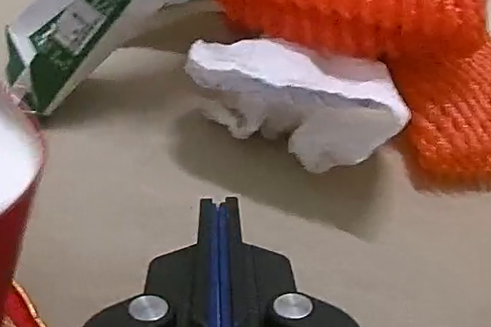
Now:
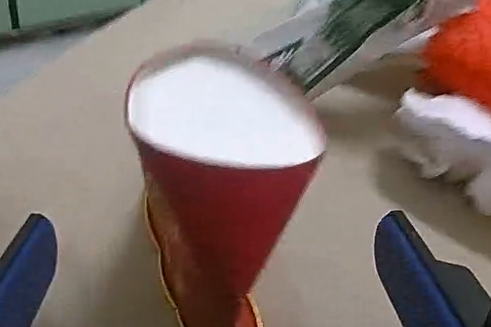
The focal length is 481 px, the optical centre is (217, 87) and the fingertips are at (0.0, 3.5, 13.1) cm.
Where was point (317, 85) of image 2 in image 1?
[89, 55]
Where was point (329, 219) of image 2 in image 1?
[123, 215]
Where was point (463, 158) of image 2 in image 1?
[277, 110]
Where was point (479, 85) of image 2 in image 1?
[287, 20]
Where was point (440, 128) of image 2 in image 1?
[238, 80]
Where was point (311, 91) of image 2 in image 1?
[84, 64]
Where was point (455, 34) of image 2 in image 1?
out of view
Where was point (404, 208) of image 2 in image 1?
[212, 188]
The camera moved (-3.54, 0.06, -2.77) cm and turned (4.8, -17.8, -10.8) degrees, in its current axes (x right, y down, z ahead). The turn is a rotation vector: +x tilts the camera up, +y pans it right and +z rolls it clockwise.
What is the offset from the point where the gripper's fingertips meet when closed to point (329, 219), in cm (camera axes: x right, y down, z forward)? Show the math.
In image 1: (123, 215)
Lens distortion: too large to triangulate
Estimated depth: about 18.0 cm
Right of the camera: about 4.4 cm
Down from the camera: about 5.2 cm
Offset = (right, down, depth) - fingertips = (4.4, 5.2, 18.0) - (0.0, 3.5, 13.1) = (4.4, 1.7, 4.9) cm
Is that point where the fingertips would close? no
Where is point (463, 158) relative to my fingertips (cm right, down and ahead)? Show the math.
In image 1: (277, 110)
Lens distortion: too large to triangulate
Estimated depth: about 17.3 cm
Right of the camera: about 9.9 cm
Down from the camera: about 2.8 cm
Offset = (right, down, depth) - fingertips = (9.9, 2.8, 17.3) - (0.0, 3.5, 13.1) = (9.9, -0.7, 4.2) cm
Is that point where the fingertips would close? no
